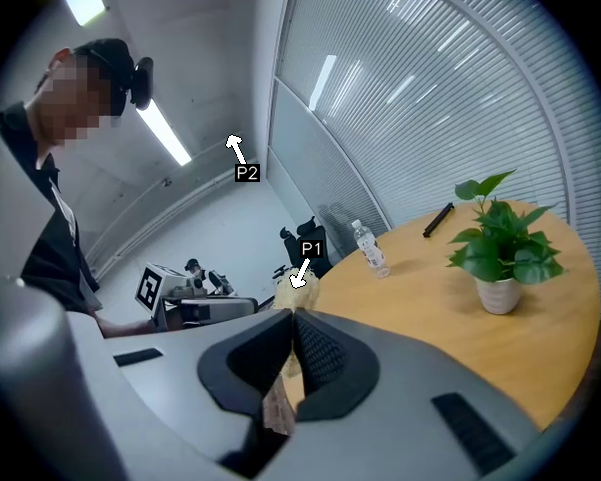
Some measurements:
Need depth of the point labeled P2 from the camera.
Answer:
~2.59 m.
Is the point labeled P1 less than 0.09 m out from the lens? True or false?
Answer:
False.
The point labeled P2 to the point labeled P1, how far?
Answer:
~3.63 m.
